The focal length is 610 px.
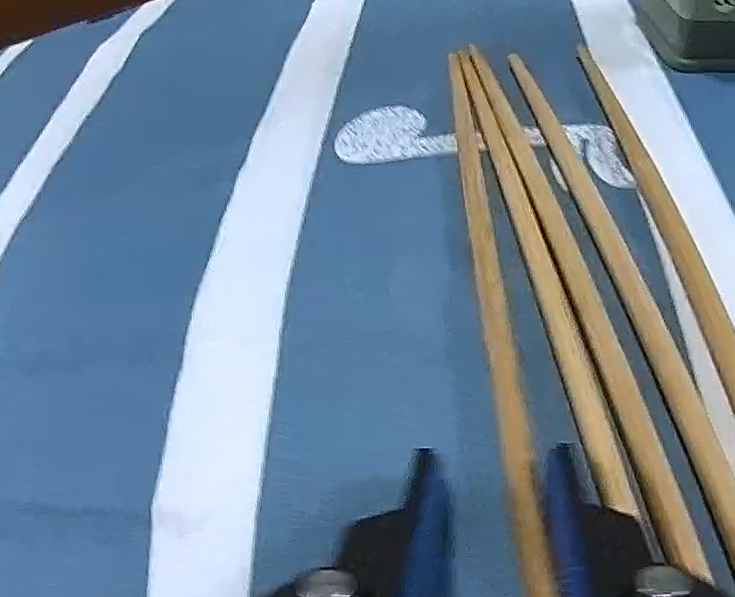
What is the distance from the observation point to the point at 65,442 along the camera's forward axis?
0.504ft

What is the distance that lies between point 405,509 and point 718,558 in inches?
2.63

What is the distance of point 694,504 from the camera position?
0.367 ft

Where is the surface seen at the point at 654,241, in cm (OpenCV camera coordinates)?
(8.0, -1.6, 15.9)

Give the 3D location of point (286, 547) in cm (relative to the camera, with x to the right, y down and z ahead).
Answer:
(-1.9, 5.3, 12.5)

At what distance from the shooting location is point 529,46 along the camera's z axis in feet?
0.779

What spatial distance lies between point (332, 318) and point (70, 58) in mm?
289

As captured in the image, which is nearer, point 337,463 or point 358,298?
point 337,463

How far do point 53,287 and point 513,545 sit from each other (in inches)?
6.66

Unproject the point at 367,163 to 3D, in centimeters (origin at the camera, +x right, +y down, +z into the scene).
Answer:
(-0.1, -4.4, 20.2)

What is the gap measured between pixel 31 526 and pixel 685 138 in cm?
23.5

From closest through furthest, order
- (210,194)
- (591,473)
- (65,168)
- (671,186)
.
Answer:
(591,473) < (671,186) < (210,194) < (65,168)

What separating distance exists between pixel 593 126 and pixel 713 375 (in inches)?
4.06

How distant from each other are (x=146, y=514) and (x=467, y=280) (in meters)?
0.102

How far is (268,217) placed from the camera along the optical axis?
0.194m

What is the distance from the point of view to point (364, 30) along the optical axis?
0.877ft

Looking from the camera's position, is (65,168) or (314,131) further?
(65,168)

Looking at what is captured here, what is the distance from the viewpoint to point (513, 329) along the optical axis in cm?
14.9

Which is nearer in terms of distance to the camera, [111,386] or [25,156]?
[111,386]

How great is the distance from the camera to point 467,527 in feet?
0.394

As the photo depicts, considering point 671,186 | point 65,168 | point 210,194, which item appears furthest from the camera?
point 65,168

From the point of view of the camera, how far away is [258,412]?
148 millimetres

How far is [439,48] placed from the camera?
0.245 meters
